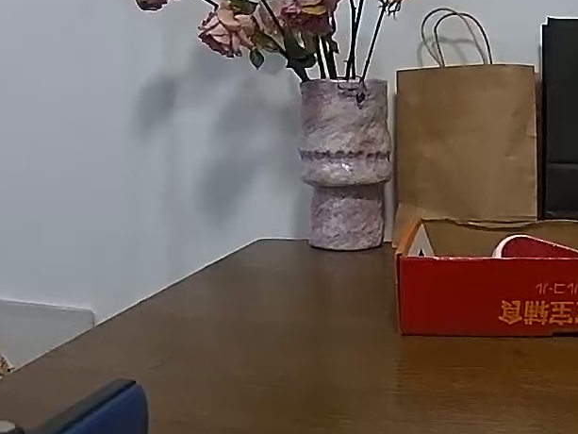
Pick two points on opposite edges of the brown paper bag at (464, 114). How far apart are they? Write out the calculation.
True span ≈ 20.4 cm
Edge pixels: (395, 114), (536, 114)
Span in pixels = 536 − 395 = 141 px
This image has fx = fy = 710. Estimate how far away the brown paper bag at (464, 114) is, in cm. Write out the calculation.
Depth = focal length × true span ÷ span in pixels = 710 × 20.4 ÷ 141 = 102.7 cm
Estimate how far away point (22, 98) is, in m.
1.18
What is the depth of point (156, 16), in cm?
111.4
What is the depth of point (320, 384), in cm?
49.2
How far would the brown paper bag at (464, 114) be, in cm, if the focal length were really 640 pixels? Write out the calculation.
Depth = focal length × true span ÷ span in pixels = 640 × 20.4 ÷ 141 = 92.6 cm
